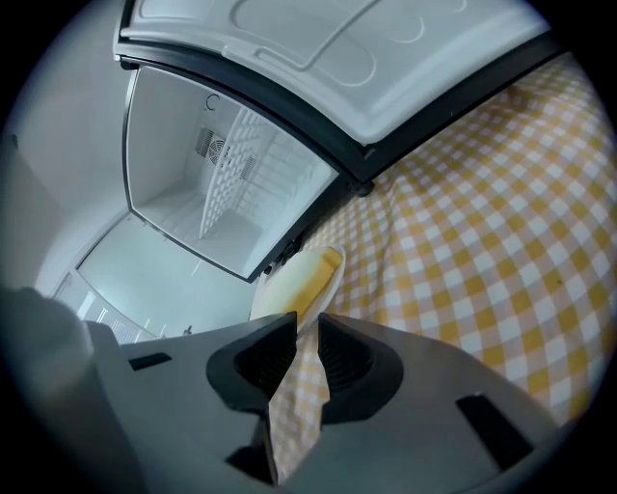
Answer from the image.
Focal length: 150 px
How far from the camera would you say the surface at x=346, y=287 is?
14 centimeters
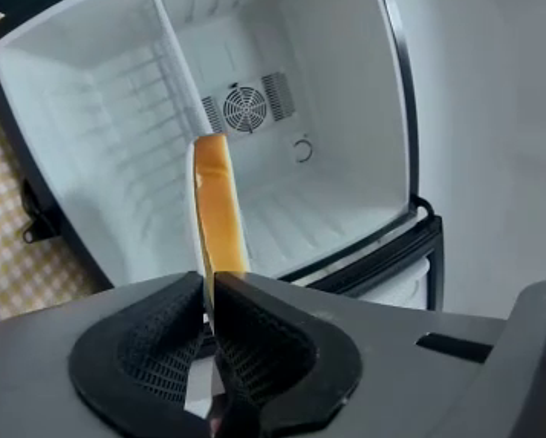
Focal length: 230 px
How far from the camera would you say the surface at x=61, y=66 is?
17 centimeters
